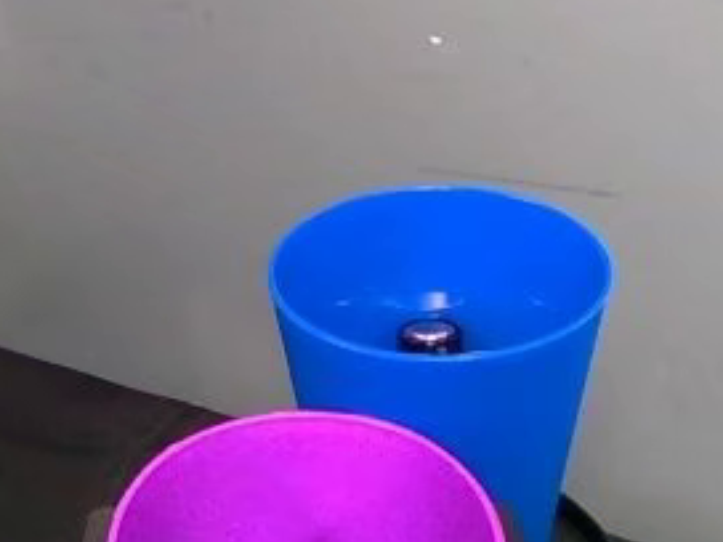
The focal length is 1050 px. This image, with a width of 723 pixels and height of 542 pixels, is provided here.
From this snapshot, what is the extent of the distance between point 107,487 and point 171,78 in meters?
0.39

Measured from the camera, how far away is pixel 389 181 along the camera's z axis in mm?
691

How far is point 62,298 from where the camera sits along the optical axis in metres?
0.91

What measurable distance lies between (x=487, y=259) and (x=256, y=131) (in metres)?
0.48

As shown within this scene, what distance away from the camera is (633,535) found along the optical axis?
2.634 ft

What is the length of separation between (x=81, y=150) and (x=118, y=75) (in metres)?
0.09

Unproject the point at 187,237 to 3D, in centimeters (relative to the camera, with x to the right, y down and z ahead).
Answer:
(-13.4, -2.6, 79.6)

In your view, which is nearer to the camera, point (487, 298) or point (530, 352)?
point (530, 352)

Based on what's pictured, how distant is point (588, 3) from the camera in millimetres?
573

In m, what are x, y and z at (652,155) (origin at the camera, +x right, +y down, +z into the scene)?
(0.162, -0.066, 0.610)

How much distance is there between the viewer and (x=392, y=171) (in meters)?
0.69

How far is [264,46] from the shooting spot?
26.26 inches

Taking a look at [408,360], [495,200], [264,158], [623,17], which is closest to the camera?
[408,360]

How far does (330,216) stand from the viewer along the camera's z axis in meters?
0.24

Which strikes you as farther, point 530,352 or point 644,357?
point 644,357

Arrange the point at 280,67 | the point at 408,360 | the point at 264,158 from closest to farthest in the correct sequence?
the point at 408,360 < the point at 280,67 < the point at 264,158

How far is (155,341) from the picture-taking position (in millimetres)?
892

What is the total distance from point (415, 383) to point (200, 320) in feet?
2.19

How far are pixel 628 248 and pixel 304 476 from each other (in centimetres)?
53.7

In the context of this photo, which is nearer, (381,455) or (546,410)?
(381,455)

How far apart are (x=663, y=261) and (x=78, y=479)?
38.9 cm

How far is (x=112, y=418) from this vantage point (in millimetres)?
423

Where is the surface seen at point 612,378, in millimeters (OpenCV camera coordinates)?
(162, 69, 717)
